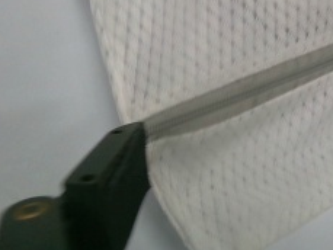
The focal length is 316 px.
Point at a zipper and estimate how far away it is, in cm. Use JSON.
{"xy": [298, 73], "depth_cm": 17.9}
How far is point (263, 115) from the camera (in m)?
0.17
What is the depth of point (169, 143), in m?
0.14
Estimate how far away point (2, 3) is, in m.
0.15
